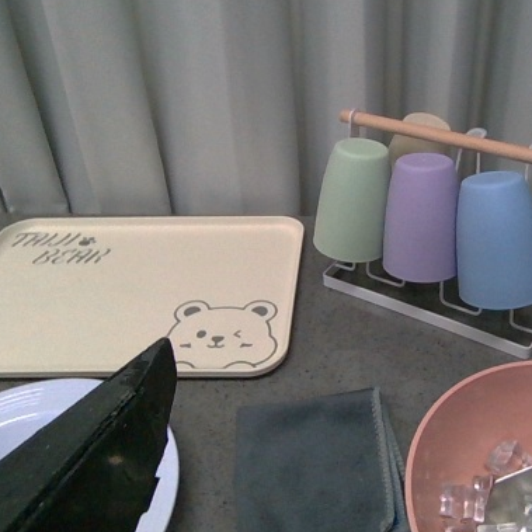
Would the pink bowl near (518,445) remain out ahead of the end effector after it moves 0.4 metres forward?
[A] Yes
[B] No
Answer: B
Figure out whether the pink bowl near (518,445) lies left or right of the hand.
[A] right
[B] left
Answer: A
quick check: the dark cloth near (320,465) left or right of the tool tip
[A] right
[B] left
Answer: B
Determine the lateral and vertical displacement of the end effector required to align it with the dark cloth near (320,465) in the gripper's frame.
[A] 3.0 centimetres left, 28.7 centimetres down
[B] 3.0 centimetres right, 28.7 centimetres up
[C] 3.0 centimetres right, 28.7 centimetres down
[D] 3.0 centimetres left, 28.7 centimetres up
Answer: A
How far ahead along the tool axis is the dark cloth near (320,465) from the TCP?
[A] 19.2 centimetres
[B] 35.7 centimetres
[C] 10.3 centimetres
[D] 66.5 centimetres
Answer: A
